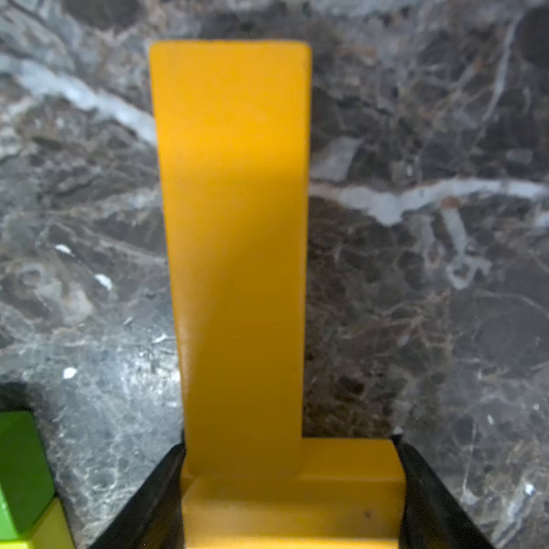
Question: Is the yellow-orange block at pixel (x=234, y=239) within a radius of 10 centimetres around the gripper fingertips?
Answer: yes

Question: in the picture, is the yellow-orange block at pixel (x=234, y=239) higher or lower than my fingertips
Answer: higher

